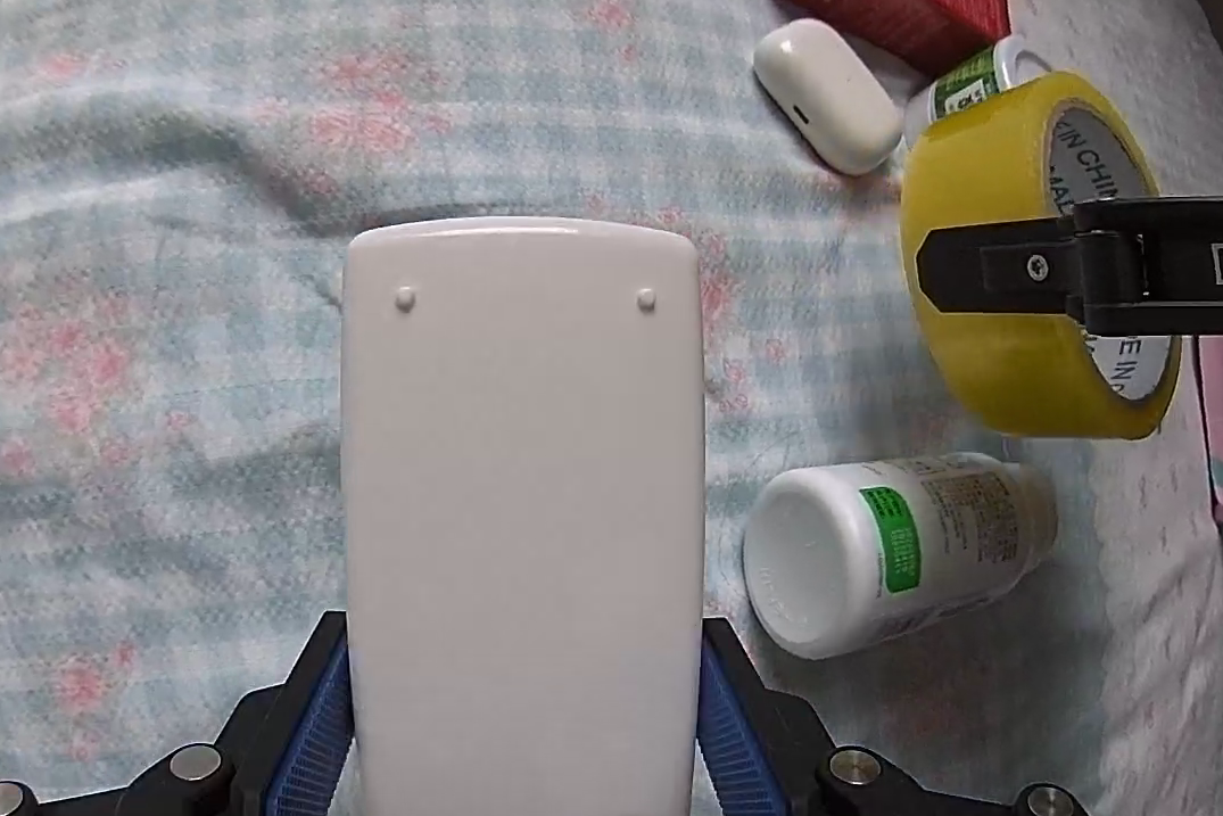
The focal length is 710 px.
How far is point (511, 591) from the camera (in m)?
0.10
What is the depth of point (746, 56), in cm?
20.6
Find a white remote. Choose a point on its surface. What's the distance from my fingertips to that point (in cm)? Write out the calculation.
Where the fingertips would meet: at (529, 637), depth ≈ 13.1 cm
White remote: at (525, 364), depth ≈ 10.1 cm
Forward = object depth − fingertip depth = 10.1 − 13.1 = -3.0 cm
Right of the fingertips ≈ -0.1 cm
Down from the fingertips ≈ -4.8 cm
Distance = √(forward² + right² + down²) = √((-3.0)² + (-0.1)² + (-4.8)²) = 5.7 cm
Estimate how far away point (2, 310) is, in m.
0.14
